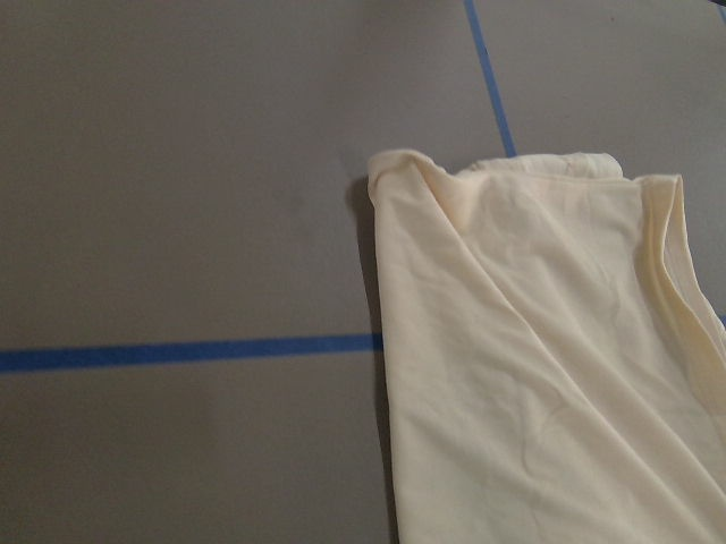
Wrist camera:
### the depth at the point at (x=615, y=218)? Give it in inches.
15.2

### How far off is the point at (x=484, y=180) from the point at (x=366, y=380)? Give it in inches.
6.1

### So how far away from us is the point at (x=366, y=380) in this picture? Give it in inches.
10.6

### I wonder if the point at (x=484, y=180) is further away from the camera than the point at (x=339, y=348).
yes

